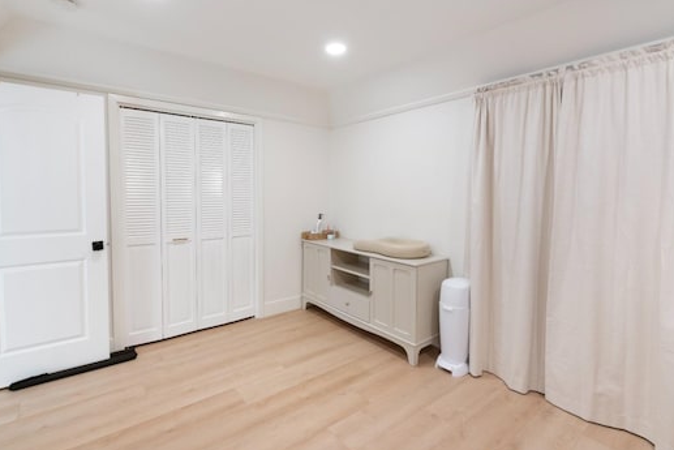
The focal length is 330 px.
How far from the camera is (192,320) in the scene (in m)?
3.23

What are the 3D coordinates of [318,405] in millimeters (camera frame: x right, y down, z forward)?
(-128, 1178, 2240)

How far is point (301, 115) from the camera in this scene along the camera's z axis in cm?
375

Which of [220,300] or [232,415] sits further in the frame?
[220,300]

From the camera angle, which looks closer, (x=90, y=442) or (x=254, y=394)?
(x=90, y=442)

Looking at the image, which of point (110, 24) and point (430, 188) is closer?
point (110, 24)

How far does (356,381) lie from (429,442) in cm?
70

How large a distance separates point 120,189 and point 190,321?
55.2 inches

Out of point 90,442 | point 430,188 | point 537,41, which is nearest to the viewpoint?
point 90,442

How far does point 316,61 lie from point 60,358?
3212 millimetres

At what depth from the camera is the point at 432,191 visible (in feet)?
10.0

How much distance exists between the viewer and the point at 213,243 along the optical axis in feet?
10.8

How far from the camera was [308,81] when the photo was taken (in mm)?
3530

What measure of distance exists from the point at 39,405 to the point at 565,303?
137 inches

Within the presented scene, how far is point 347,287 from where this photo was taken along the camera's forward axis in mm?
3373

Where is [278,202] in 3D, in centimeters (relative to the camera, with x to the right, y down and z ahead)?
(-68, -27, 372)

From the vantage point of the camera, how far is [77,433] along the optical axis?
6.28 feet

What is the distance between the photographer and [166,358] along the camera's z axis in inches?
109

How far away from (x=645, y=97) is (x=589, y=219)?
732 mm

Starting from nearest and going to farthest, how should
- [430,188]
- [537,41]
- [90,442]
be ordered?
[90,442] < [537,41] < [430,188]

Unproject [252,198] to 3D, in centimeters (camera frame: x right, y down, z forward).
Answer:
(-93, -30, 352)

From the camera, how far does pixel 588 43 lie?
2.02 metres

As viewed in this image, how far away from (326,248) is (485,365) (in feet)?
5.78
